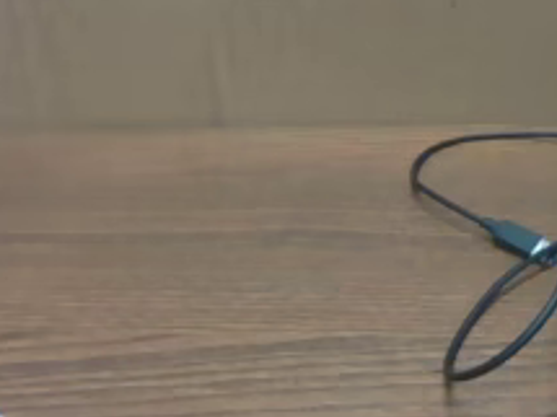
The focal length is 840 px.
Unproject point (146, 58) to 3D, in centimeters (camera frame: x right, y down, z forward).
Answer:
(-9.6, -11.3, 64.8)

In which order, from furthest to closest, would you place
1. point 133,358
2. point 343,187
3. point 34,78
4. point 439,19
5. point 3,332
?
point 34,78 > point 439,19 > point 343,187 > point 3,332 > point 133,358

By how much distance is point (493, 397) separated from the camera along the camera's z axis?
364 millimetres

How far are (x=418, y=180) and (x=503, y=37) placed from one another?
0.423 ft

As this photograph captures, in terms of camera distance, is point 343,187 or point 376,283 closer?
point 376,283

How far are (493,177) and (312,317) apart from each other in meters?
0.181

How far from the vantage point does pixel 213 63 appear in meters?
0.640

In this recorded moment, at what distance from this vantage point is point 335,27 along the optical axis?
1.993 feet

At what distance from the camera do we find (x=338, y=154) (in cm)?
59.7

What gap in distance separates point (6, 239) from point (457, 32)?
32.7cm

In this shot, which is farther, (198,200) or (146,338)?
(198,200)

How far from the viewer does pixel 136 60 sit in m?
0.651

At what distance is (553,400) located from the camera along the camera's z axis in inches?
14.08

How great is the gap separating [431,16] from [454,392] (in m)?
0.310

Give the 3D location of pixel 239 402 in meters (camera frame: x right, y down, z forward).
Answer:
(-0.015, 0.085, 0.383)

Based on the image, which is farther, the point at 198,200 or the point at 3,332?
the point at 198,200

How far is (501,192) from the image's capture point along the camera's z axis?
0.523 meters

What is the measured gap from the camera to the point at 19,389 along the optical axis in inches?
16.14

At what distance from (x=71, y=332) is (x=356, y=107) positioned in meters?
0.282

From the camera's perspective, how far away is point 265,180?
1.887 feet

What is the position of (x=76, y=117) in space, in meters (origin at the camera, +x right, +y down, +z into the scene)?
(-0.153, -0.072, 0.684)

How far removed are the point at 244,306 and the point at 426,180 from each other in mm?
170

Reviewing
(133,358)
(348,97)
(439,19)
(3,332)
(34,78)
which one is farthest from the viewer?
(34,78)
